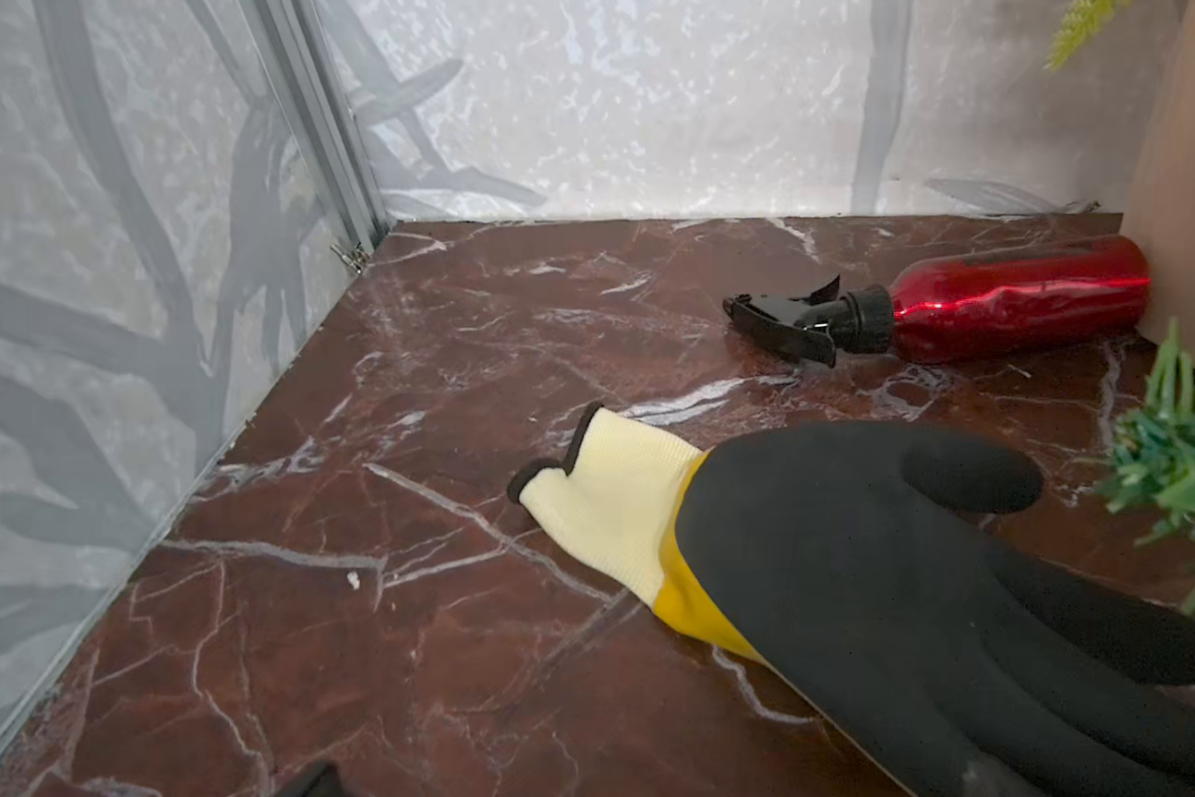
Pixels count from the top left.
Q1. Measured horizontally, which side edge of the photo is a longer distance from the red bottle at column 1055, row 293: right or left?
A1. left

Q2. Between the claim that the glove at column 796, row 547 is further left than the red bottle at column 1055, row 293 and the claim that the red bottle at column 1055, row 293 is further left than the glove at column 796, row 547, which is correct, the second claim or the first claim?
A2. the first claim

